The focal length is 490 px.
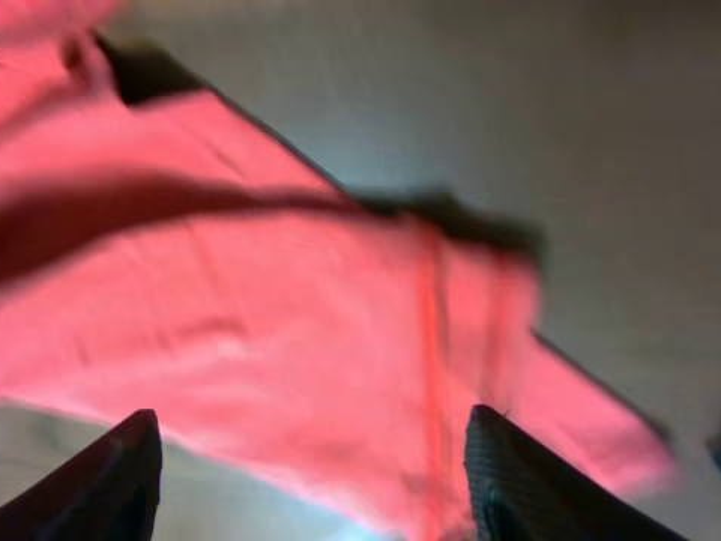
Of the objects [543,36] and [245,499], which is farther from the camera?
[245,499]

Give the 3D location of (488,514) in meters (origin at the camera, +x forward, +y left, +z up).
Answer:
(0.086, -0.022, -0.042)

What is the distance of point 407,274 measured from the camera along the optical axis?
0.227m

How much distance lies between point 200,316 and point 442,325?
124mm

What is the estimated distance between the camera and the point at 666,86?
186 millimetres

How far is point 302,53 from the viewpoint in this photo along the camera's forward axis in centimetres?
19.6

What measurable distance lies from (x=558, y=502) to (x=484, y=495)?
0.073 feet

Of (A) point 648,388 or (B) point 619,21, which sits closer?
(B) point 619,21

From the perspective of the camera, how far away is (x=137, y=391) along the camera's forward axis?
10.92 inches

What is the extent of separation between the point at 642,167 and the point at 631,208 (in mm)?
16

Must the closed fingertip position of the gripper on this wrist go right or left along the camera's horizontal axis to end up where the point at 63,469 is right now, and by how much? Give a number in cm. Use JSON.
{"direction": "left", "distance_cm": 3.2}

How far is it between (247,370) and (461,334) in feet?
0.378

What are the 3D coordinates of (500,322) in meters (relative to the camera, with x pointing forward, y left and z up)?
(0.230, -0.063, -0.024)

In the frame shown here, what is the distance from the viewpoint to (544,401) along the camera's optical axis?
24.3 centimetres

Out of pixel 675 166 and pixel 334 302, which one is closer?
pixel 675 166

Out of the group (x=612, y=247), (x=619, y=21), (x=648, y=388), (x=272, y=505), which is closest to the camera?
(x=619, y=21)

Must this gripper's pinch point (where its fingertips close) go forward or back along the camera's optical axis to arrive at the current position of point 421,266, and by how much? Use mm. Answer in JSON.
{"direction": "forward", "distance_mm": 130}

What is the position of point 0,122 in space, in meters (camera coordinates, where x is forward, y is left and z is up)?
(0.219, 0.176, 0.073)

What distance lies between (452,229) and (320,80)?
84 millimetres

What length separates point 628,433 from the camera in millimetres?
244

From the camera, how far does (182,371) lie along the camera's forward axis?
26.9 cm

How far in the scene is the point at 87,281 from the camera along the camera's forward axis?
24.6 centimetres

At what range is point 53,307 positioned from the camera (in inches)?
9.92

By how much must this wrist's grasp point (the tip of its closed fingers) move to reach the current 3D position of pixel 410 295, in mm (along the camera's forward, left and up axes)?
(137, -33, 23)

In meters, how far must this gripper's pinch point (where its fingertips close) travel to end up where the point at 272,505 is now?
0.239

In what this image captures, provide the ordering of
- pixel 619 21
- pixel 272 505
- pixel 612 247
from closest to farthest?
1. pixel 619 21
2. pixel 612 247
3. pixel 272 505
